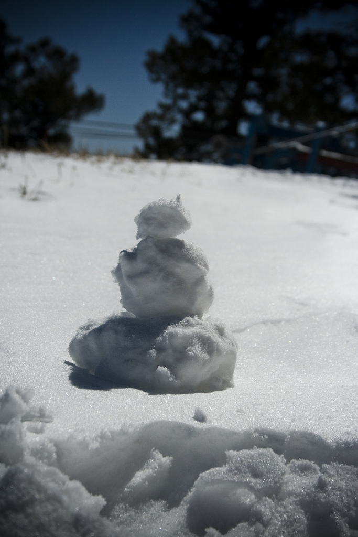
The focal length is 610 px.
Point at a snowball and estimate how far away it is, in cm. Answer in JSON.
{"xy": [157, 353], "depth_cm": 69.8}
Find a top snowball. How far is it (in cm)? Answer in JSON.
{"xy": [162, 219], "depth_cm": 73.5}
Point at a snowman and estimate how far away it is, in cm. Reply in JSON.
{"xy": [160, 314], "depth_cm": 74.9}
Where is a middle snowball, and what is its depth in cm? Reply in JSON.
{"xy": [163, 278], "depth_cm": 73.1}
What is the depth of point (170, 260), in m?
0.737
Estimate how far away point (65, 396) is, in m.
0.663
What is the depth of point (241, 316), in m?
0.962
